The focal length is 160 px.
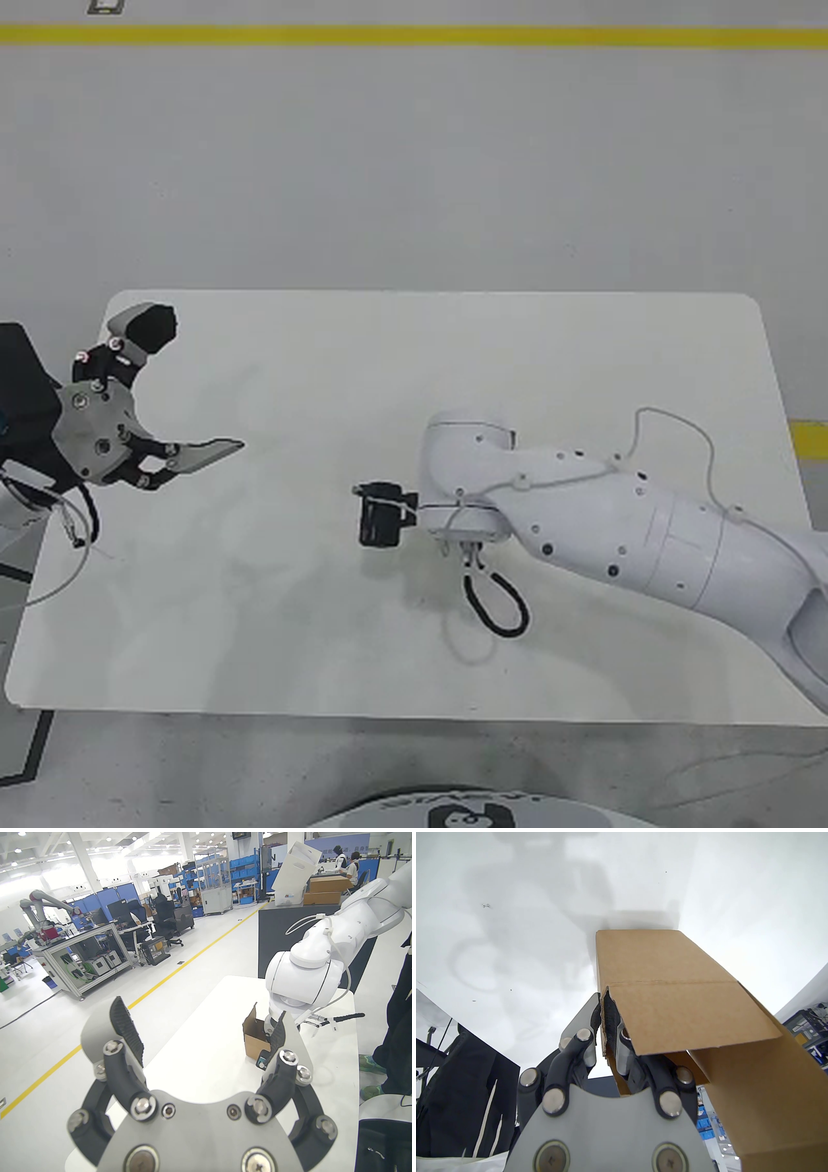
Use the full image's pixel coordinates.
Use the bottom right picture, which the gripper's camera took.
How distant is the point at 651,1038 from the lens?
2.47 inches

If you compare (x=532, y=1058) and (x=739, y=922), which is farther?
(x=532, y=1058)

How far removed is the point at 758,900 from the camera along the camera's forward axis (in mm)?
140

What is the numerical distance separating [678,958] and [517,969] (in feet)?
0.53

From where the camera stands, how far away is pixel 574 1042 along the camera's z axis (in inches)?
3.24

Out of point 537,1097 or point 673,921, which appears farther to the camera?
point 673,921

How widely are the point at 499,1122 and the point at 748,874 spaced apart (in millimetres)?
829

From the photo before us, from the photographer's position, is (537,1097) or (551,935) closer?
(537,1097)

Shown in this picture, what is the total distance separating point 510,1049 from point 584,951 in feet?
0.85

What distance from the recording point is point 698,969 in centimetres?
9.5

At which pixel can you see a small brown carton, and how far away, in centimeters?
(673,993), 8.0 centimeters

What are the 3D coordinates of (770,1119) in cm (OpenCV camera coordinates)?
(7.8, 6.1, 6.6)

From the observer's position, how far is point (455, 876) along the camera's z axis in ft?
0.32

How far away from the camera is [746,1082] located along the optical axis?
0.08 meters

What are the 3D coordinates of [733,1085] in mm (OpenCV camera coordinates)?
(73, 55, 89)

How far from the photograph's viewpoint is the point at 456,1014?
20.1 cm

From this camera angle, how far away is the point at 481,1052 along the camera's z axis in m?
0.58

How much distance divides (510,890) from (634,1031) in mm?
137
